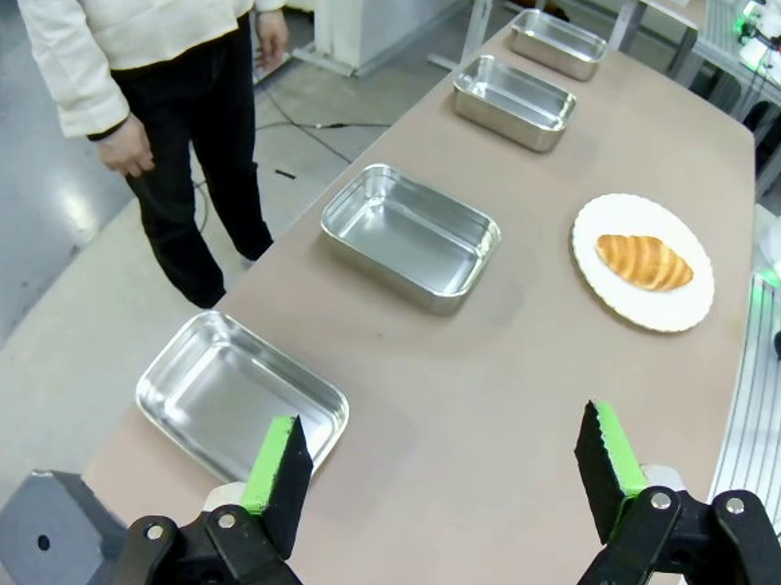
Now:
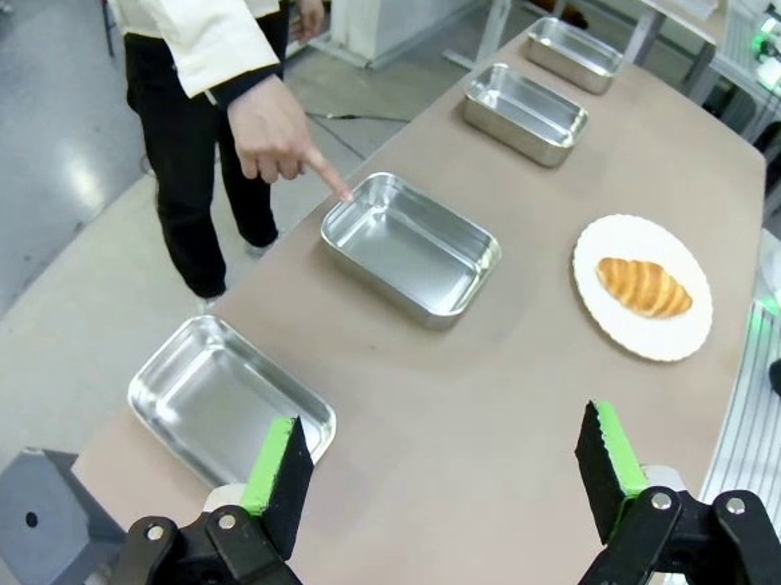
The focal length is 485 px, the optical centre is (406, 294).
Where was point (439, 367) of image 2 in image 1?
[447, 351]
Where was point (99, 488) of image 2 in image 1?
[110, 494]
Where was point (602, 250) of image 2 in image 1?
[600, 228]
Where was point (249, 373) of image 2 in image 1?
[257, 368]
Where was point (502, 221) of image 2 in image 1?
[499, 204]
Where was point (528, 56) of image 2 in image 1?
[513, 48]
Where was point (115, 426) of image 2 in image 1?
[124, 430]
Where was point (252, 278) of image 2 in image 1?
[253, 276]
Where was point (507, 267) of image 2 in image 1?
[507, 248]
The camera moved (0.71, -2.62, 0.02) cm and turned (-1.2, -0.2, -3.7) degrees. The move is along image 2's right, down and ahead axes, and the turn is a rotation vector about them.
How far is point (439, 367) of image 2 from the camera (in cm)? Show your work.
Match in image 1: (447, 351)
Lens distortion: small
With the camera's turn undone = (447, 351) rotated by (1.2, 0.2, 3.7) degrees = (445, 343)
Disparity in y = 343 - 367 = -24 px
Pixels from centre = 343 - 294 = 49 px
Depth = (focal length * move down - pixels from centre * move ahead) / disparity = (485 * (-2.62) - 49 * 0.02) / (-24) = (-1270.7 - 0.98) / (-24) = -1271.68 / (-24) = 53.0 cm
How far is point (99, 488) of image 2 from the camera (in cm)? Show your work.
Match in image 1: (110, 494)
Lens distortion: too large to triangulate
Depth: about 40.3 cm
